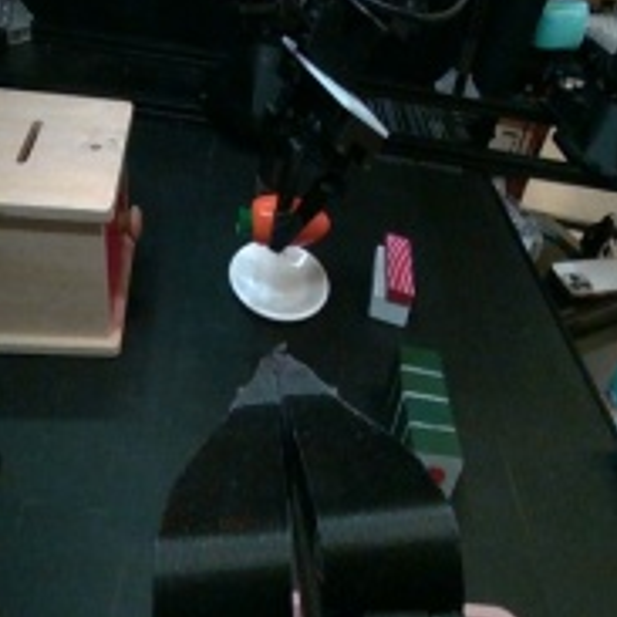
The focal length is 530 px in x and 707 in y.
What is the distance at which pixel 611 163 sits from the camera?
2.744ft

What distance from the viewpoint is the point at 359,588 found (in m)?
0.062

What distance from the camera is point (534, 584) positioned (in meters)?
0.419

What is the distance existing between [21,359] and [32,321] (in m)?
0.028

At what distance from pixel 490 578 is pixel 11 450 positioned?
384 mm

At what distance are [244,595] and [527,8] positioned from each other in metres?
1.020

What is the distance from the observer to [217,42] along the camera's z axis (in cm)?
94.6

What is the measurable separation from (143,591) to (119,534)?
41 mm

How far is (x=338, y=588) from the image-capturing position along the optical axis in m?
0.062

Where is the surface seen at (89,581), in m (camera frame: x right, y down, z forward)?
(-0.152, 0.143, 0.356)

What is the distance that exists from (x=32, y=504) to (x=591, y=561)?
442mm

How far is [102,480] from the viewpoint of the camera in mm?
406

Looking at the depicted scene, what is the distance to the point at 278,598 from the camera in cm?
6.2

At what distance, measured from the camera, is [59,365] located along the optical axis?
18.46 inches

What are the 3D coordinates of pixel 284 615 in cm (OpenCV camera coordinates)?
(-0.3, 2.7, 6.1)

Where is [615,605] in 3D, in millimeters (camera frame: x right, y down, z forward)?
(234, 171, 421)

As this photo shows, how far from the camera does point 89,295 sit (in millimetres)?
458
